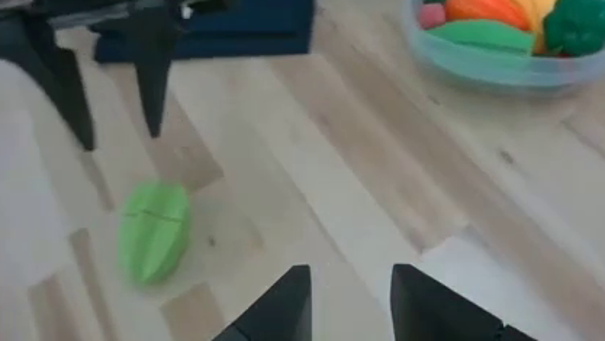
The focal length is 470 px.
**Check the photo: how much farther is the spot at pixel (409, 122) than the spot at pixel (50, 60)?**
The spot at pixel (409, 122) sits 3.6 inches further back.

**What is the distance between the camera and the spot at pixel (193, 224)?**
Its depth is about 14.6 inches.

**Guess how far the spot at pixel (54, 141) is from the lens.**
17.5 inches, roughly.

**Give me the range from the camera to the spot at pixel (563, 3).**
The depth is 13.8 inches.

**What's the camera depth reading for the spot at pixel (361, 115)?**
Its depth is about 15.8 inches.

**Depth reading at the spot at pixel (598, 106)?**
It's 14.5 inches away.

